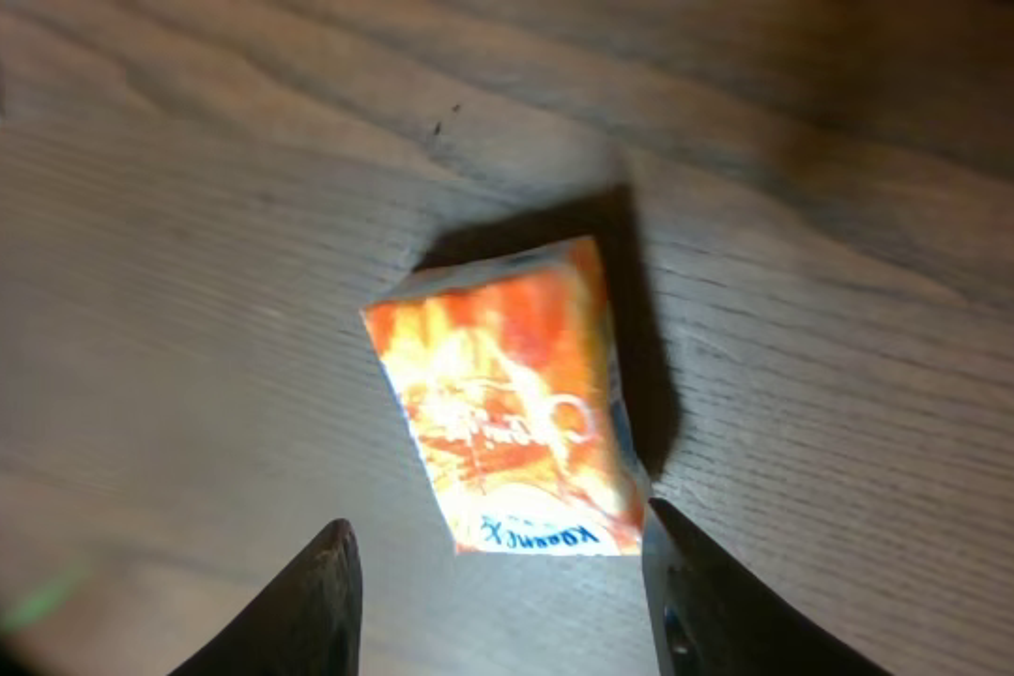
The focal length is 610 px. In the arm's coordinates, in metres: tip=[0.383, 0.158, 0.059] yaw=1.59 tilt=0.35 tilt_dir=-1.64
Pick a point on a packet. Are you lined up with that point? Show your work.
Packet: pixel (489, 327)
Spot straight below the gripper: (547, 427)
Error right in the image ~ -0.014 m
Error up in the image ~ 0.021 m
Image right, in the arm's axes = (cos(yaw), sin(yaw)) = (cos(1.59), sin(1.59)) = (-0.019, 1.000)
Image up, in the arm's axes = (-sin(yaw), cos(yaw)) = (-1.000, -0.019)
Move = error right * image right + error up * image up = -0.014 * (-0.019, 1.000) + 0.021 * (-1.000, -0.019) = (-0.021, -0.014) m
New position = tip + move = (0.383, 0.158) + (-0.021, -0.014) = (0.362, 0.144) m
Length of the move = sqrt((-0.021)**2 + (-0.014)**2) = 0.025 m
Lined up (within 0.02 m)? 0.025 >= 0.02, so no
